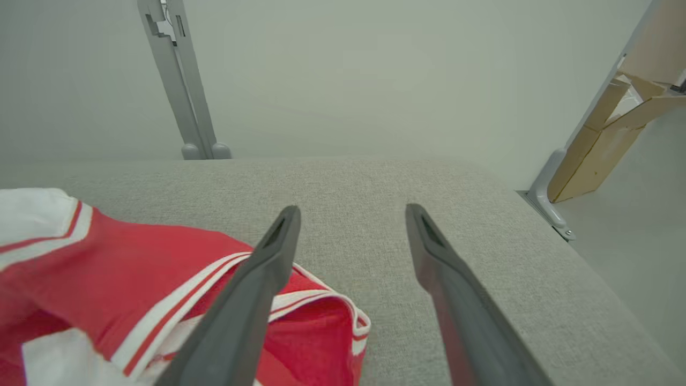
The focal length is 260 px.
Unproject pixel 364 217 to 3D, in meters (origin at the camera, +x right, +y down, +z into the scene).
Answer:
(0.023, 0.027, 0.277)

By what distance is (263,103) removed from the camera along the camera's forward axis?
0.574 metres

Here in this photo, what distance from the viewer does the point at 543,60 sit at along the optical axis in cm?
58.8

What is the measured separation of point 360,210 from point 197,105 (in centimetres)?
47.7

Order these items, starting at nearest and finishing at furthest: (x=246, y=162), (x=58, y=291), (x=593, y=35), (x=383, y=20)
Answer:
(x=58, y=291) → (x=246, y=162) → (x=383, y=20) → (x=593, y=35)

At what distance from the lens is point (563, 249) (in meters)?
0.278

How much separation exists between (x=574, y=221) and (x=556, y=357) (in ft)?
3.014

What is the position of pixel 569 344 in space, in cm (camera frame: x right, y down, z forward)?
(17.4, 11.7, 19.5)

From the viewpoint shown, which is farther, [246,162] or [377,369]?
[246,162]

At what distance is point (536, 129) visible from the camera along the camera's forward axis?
703 mm

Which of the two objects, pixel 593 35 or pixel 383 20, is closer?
pixel 383 20

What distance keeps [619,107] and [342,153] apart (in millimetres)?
800

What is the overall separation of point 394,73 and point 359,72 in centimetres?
7.7

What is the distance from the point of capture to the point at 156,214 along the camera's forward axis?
25.4 centimetres

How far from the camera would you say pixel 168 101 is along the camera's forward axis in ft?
1.794

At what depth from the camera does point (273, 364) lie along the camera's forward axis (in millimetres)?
152

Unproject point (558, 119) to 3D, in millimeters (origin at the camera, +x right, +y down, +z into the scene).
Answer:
(577, -193, 693)

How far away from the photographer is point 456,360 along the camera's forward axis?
64mm

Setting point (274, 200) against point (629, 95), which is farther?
point (629, 95)

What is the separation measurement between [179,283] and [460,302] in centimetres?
16.0

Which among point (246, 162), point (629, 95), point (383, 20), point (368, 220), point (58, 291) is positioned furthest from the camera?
point (629, 95)

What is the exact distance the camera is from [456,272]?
0.076 meters

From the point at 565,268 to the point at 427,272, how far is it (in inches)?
10.35
